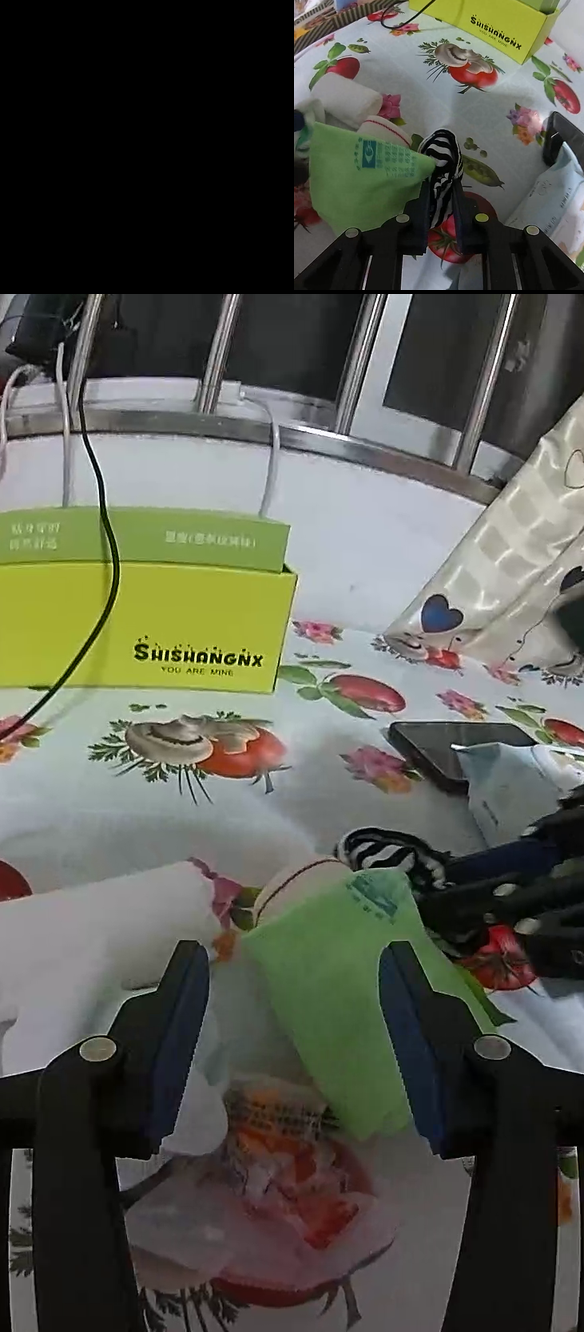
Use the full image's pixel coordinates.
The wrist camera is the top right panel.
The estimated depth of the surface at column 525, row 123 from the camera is 173 mm.
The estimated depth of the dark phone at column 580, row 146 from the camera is 160 mm.
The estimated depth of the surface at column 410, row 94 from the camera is 177 mm.
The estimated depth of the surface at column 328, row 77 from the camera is 158 mm.
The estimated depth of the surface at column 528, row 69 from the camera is 212 mm.
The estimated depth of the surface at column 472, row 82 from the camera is 189 mm.
